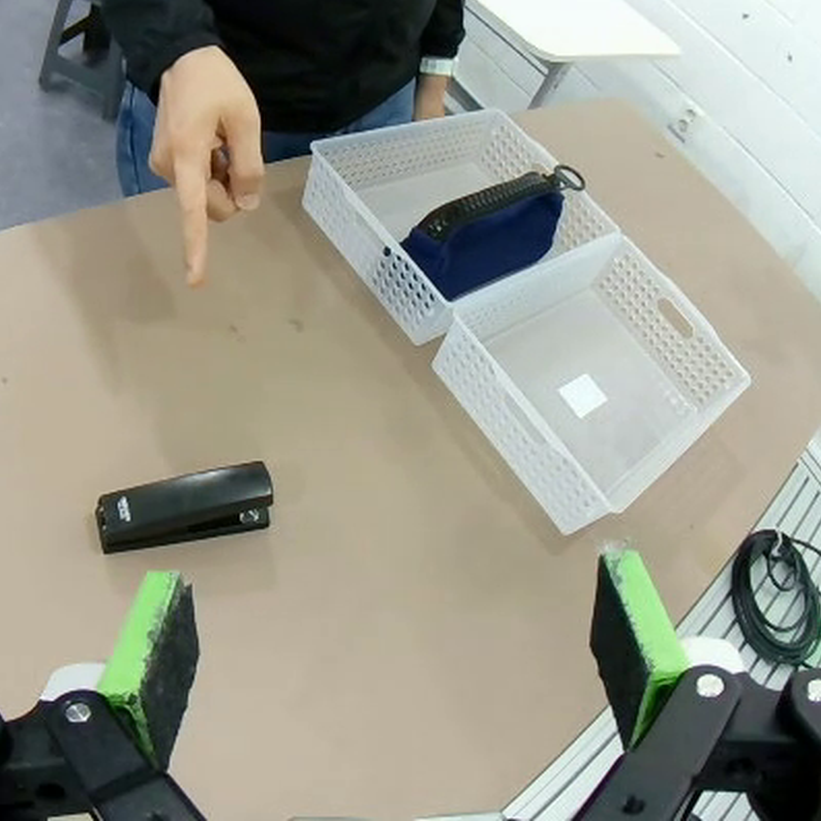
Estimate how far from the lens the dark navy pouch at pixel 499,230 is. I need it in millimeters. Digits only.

715

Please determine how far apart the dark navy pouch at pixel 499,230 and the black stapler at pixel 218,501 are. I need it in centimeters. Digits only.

40.0

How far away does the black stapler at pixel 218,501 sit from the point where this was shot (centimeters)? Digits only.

47.0

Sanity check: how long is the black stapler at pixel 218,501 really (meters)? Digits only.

0.114

